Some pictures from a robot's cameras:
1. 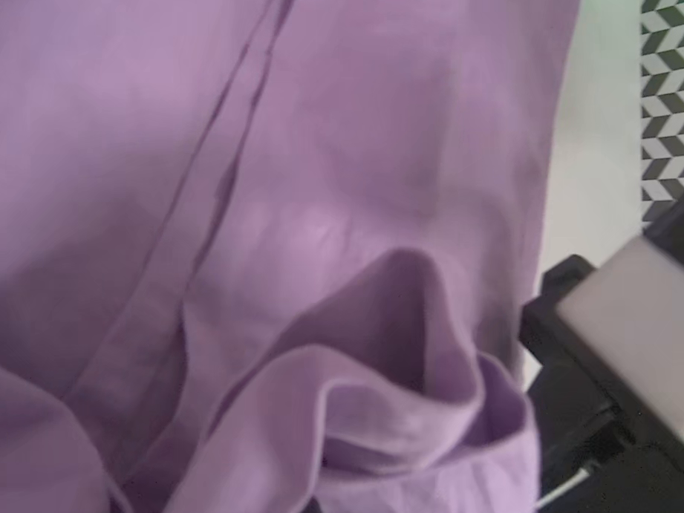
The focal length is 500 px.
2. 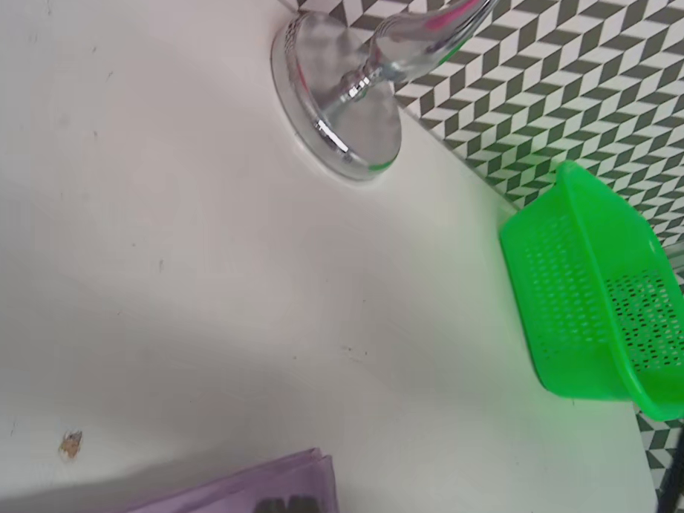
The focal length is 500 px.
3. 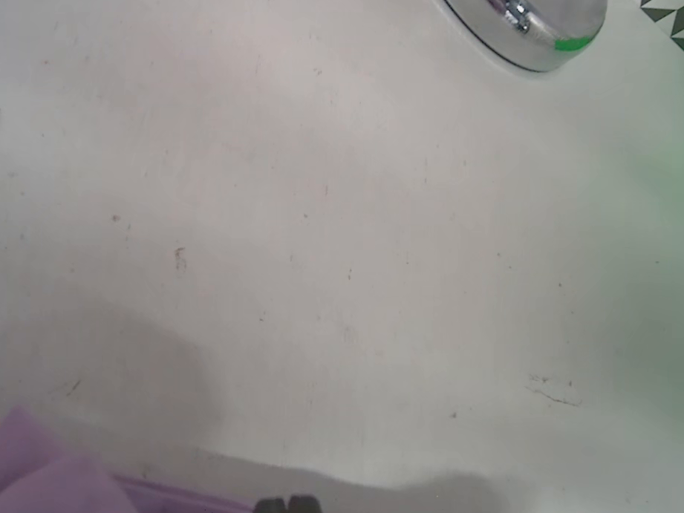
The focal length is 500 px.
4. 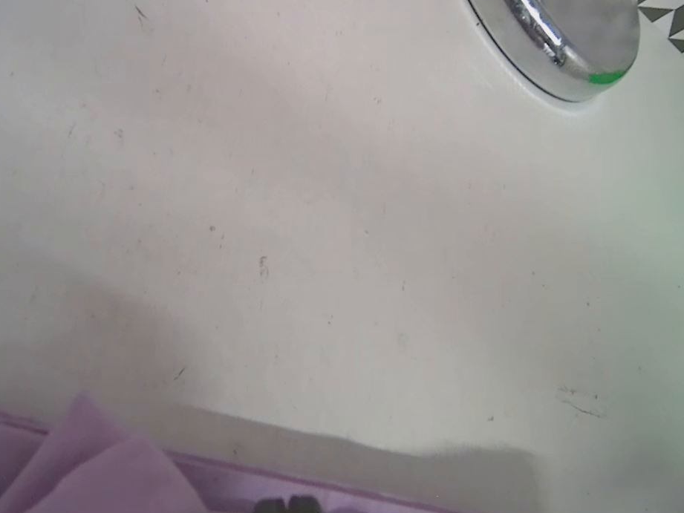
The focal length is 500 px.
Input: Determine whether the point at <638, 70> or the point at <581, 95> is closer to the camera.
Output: The point at <581, 95>.
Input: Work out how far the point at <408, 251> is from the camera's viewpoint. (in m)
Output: 0.192 metres.
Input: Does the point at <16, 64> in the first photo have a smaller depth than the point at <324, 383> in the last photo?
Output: Yes.
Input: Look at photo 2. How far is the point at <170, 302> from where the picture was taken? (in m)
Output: 0.276 metres.
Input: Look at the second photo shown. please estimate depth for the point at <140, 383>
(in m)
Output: 0.246 metres.
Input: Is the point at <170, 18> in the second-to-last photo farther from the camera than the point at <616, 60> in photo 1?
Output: No.
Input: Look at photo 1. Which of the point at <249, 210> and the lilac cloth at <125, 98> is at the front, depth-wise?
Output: The lilac cloth at <125, 98>.
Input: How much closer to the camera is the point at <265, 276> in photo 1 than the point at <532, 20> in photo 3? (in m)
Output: 0.133 metres.
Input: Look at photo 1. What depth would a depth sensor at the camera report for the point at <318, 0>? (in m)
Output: 0.126 metres.
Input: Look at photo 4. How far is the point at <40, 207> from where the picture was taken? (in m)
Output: 0.108 metres.
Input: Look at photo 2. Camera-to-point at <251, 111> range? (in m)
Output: 0.387 metres.
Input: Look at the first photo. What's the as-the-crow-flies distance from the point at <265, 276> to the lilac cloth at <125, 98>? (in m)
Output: 0.048 metres.
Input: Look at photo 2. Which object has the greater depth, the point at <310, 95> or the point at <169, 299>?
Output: The point at <310, 95>.
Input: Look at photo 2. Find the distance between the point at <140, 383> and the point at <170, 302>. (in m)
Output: 0.047 metres.
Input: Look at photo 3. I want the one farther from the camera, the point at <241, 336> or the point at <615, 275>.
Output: The point at <615, 275>.
